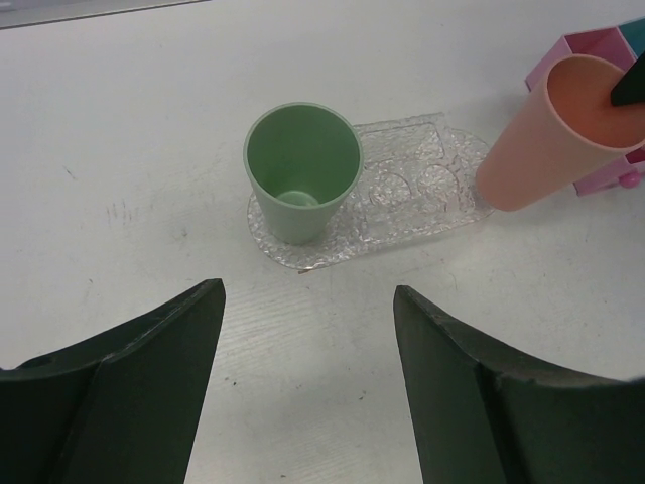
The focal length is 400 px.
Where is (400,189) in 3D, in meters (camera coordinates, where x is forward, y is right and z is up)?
(0.433, 0.088, 0.063)

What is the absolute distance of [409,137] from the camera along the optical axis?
0.449 m

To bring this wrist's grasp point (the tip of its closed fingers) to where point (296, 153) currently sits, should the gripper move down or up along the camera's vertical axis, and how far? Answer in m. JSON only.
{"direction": "up", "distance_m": 0.099}

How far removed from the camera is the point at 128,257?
0.381 meters

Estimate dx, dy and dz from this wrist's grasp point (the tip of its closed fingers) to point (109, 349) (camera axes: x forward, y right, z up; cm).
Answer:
(-6.7, -3.9, -0.5)

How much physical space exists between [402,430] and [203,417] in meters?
0.182

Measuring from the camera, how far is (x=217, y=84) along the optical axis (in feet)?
1.460

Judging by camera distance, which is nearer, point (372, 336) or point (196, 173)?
point (372, 336)

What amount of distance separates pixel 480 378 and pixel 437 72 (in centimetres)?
49.5

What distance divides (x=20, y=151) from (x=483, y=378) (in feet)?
1.582

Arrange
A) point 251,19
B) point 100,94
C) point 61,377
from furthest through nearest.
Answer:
point 251,19
point 100,94
point 61,377

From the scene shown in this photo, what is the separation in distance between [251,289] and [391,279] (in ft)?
0.463

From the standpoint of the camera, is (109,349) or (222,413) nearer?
(109,349)

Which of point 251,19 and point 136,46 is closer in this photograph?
point 136,46

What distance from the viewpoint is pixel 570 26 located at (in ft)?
1.751

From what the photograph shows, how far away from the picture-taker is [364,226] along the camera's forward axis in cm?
41.6

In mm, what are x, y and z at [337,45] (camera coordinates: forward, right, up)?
(479, 20, 244)

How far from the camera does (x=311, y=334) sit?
0.381 metres

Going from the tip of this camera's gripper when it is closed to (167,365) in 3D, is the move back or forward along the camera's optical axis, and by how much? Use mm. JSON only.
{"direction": "back", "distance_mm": 50}

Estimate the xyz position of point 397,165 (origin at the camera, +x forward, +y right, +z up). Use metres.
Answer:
(0.441, 0.086, 0.090)

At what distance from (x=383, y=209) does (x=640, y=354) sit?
1.024 feet

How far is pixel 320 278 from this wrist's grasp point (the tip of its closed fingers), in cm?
24.8

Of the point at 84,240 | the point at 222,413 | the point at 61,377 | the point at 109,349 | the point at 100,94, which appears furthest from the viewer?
the point at 100,94

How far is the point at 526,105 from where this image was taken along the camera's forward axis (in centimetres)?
30.8

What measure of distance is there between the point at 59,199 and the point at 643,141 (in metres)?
0.499

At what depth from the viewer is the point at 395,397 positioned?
1.226ft

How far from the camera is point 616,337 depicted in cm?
41.6
